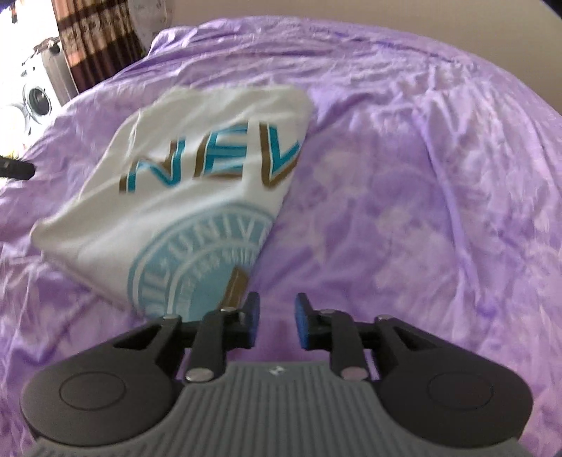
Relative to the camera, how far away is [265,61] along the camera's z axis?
1.543ft

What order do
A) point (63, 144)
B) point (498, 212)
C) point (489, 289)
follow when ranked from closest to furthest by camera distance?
point (489, 289), point (498, 212), point (63, 144)

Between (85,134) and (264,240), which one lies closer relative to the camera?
(264,240)

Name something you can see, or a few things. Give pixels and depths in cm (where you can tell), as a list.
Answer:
- white appliance (35, 102)
- brown patterned curtain (95, 42)
- white T-shirt (197, 197): 23.3 cm
- wrinkled purple bedspread (422, 176): 27.8 cm

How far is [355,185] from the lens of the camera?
274 millimetres

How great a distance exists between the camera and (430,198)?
0.26m

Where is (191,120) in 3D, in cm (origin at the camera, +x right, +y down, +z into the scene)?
(-10.6, -14.4, 29.4)

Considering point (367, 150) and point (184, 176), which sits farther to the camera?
point (367, 150)

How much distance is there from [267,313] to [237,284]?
0.107 ft

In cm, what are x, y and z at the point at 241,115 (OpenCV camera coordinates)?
(-4.2, -14.2, 28.5)

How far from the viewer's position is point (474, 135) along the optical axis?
0.32m

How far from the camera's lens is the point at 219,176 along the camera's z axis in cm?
24.5

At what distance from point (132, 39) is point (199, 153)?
6.118 ft

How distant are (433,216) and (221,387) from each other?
27.6 cm

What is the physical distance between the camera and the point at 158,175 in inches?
9.79

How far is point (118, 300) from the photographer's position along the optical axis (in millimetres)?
191

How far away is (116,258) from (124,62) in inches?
72.08

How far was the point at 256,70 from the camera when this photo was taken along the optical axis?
1.452 feet
